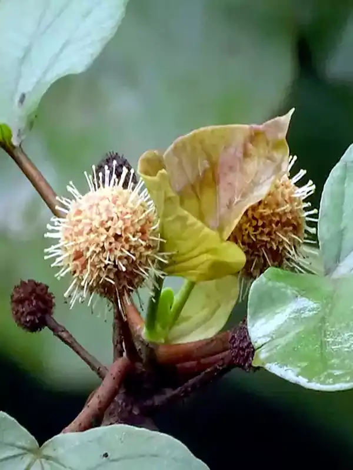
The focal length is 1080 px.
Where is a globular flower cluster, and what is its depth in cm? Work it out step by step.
Position in the image: (106, 234)
Endpoints: (90, 303), (118, 155)
Span in pixels = √((118 - 90)² + (303 - 155)²) = 151 px
True span ≈ 2.7 cm
Distance = focal length × true span / span in pixels = 1080 × 2.7 / 151 = 19.3 cm
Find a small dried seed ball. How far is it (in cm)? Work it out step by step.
Position in the image: (32, 305)
Endpoints: (31, 279), (32, 332)
Span in pixels = √((32 - 31)² + (332 - 279)²) = 53 px
True span ≈ 1.0 cm
Distance = focal length × true span / span in pixels = 1080 × 1.0 / 53 = 20.4 cm
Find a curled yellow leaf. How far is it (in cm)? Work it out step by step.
Position in the image: (187, 231)
Endpoints: (140, 158), (219, 277)
Span in pixels = √((219 - 140)² + (277 - 158)²) = 143 px
True span ≈ 2.4 cm
Distance = focal length × true span / span in pixels = 1080 × 2.4 / 143 = 18.1 cm
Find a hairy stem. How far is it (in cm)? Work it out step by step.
Position in the image: (190, 385)
Endpoints: (142, 410), (231, 361)
Span in pixels = √((231 - 142)² + (410 - 361)²) = 102 px
True span ≈ 1.9 cm
Distance = focal length × true span / span in pixels = 1080 × 1.9 / 102 = 20.1 cm
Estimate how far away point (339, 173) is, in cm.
18.6
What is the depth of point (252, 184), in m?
0.187
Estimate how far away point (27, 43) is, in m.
0.224
